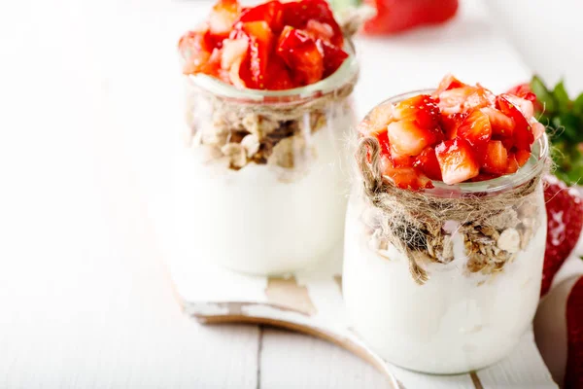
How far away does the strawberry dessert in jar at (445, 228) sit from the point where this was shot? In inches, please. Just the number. 15.6
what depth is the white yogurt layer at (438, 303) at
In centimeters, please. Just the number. 41.3
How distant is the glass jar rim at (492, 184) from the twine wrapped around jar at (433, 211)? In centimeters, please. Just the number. 2.2
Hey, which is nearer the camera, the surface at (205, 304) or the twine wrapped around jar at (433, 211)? twine wrapped around jar at (433, 211)
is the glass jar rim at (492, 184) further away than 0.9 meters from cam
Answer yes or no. no
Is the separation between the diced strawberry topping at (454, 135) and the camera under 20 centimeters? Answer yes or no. no
